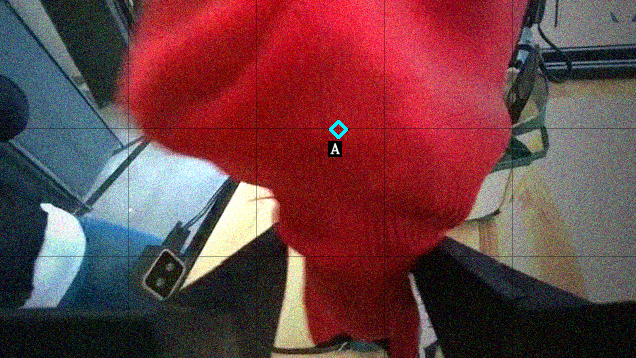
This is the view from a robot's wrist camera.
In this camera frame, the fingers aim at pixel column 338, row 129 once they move up.
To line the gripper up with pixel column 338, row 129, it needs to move 0.8 centimeters to the left.
